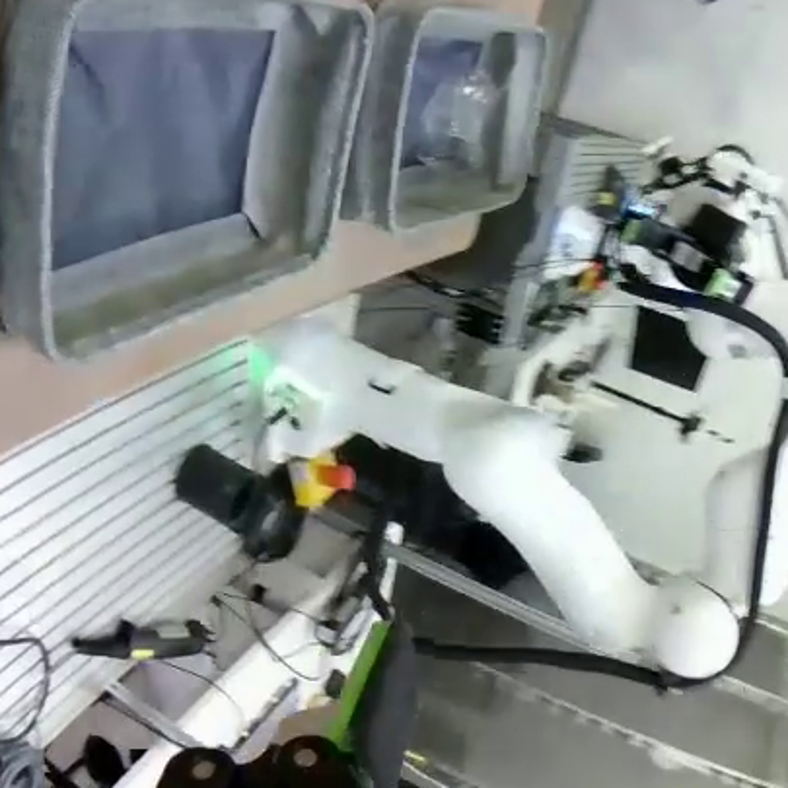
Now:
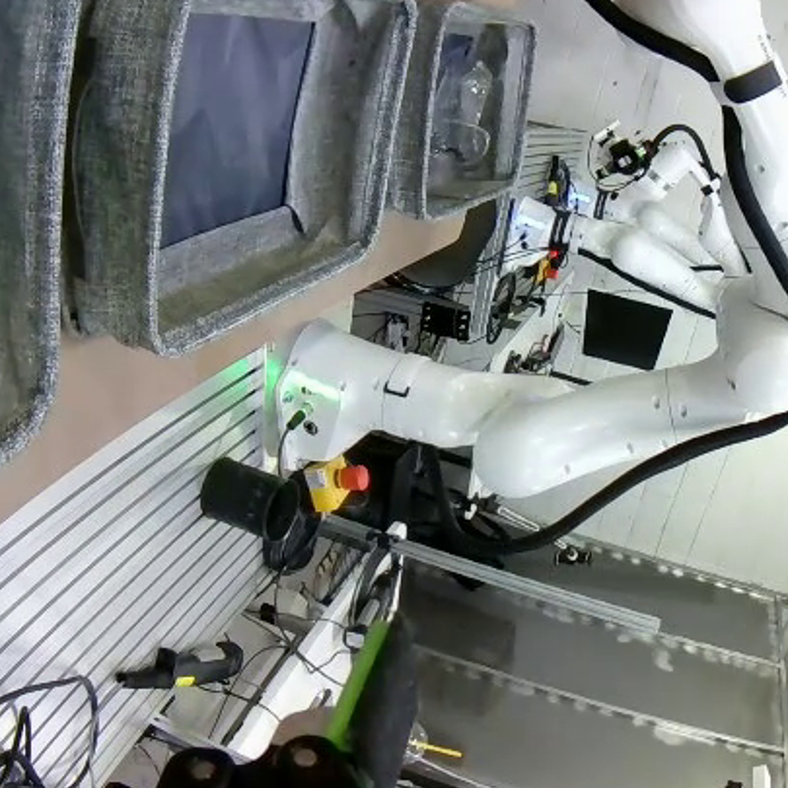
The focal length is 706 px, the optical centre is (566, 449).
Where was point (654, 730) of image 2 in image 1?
[651, 753]
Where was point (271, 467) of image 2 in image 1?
[249, 459]
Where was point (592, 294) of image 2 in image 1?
[641, 309]
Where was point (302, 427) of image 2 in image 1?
[287, 422]
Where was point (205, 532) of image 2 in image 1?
[177, 514]
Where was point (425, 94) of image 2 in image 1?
[397, 105]
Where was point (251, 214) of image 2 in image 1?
[200, 222]
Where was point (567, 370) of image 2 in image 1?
[611, 383]
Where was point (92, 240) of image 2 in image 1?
[3, 253]
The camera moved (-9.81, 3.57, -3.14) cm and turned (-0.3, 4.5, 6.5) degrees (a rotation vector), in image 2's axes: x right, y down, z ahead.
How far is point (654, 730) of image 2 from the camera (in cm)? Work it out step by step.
In image 1: (651, 753)
Lens distortion: too large to triangulate
Depth by eye ~ 304.2 cm
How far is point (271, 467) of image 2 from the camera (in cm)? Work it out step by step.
In image 1: (249, 459)
Lens distortion: too large to triangulate
Depth by eye ~ 92.9 cm
